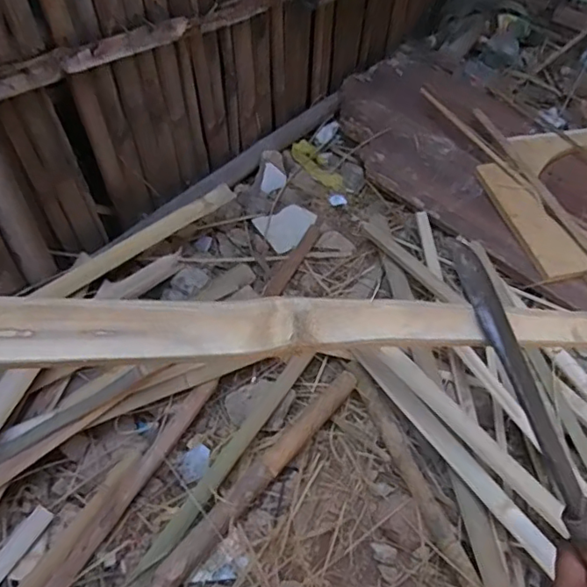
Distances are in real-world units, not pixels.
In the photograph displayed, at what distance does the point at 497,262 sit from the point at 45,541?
86.3 centimetres

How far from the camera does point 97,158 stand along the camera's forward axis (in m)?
0.941

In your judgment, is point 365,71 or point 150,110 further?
point 365,71

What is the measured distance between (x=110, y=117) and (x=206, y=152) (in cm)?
23.9

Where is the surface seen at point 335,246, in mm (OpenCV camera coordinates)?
(80, -90, 1088)

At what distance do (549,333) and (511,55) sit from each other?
1.291 m

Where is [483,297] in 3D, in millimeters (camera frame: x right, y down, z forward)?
(131, 3, 395)

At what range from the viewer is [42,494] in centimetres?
79.6

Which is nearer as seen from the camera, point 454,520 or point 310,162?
point 454,520

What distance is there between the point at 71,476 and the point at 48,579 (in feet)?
0.479

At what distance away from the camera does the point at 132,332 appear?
263 millimetres

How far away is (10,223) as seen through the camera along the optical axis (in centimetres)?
83.0

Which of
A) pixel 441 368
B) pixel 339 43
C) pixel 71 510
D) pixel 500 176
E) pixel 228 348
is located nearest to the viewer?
pixel 228 348

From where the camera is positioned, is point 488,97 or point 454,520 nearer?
point 454,520

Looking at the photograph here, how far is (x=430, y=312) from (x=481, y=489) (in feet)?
1.732

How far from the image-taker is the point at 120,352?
0.259 meters

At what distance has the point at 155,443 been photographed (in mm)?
826

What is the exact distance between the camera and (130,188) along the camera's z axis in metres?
1.029

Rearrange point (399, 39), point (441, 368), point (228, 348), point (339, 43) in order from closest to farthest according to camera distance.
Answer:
1. point (228, 348)
2. point (441, 368)
3. point (339, 43)
4. point (399, 39)

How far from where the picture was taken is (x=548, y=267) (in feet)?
3.353

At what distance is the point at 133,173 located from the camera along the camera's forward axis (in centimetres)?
101.8

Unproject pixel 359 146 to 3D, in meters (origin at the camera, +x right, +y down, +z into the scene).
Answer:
(0.145, -0.322, 1.260)

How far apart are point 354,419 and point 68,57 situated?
671mm
